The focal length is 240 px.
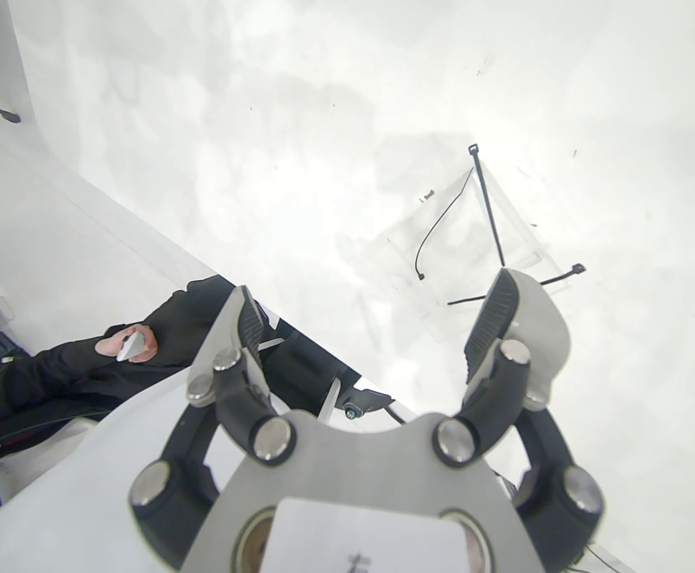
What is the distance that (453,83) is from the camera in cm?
15.5

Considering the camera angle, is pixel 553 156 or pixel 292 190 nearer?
pixel 553 156

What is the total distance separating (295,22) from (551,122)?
0.186 metres

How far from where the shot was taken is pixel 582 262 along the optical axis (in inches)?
6.55

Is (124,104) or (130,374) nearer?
(124,104)

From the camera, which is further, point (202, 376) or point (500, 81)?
point (500, 81)

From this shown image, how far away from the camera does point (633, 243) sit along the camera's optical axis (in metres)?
0.154

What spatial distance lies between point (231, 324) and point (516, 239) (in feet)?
0.606

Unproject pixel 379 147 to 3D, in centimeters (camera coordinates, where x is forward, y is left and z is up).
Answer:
(18.3, -0.8, 9.1)

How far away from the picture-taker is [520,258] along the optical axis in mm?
178

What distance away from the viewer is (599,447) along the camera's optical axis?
0.695 feet

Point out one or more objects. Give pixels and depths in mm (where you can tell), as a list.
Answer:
- clear tray [538, 247]
- tabletop [271, 135]: 209 mm

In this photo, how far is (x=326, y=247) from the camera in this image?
231 mm

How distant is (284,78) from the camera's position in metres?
0.188

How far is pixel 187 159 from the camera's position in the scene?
249mm

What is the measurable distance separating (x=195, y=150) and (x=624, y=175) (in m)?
0.344

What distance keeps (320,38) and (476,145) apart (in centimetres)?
13.3

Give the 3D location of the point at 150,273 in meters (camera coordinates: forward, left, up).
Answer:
(1.563, 1.411, -0.033)
